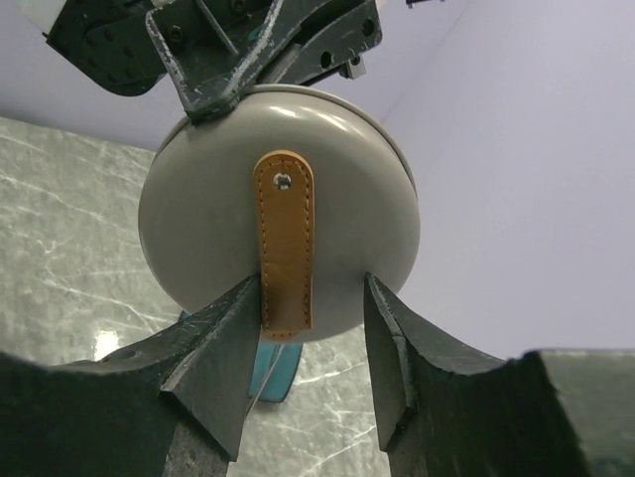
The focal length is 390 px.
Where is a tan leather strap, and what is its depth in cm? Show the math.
Location: (285, 239)
Endpoints: (259, 246), (313, 243)
Span in the image = √((313 - 259)² + (246 - 243)²) = 54 px
Real span ≈ 1.8 cm
Depth = focal length · real span / span in the image = 390 · 1.8 / 54 = 13.0 cm
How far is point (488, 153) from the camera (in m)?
0.683
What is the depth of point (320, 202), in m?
0.129
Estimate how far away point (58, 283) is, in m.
0.498
